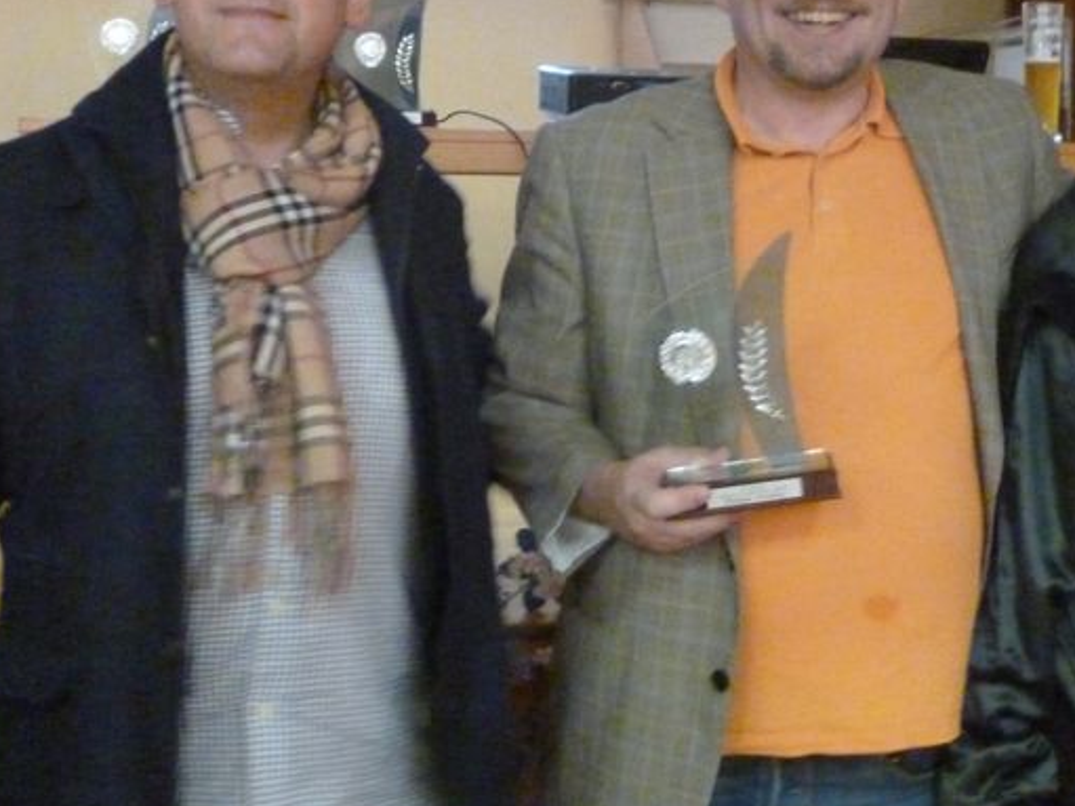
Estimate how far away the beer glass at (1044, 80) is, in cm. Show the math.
Edge pixels: (1052, 0), (1057, 142)
True size ≈ 24.2 cm
Apparent size = √((1057 − 1052)² + (142 − 0)²) = 142 px
Focal length ≈ 1740 px
Distance from the camera = focal length × true size / apparent size = 1740 × 24.2 / 142 = 296.5 cm
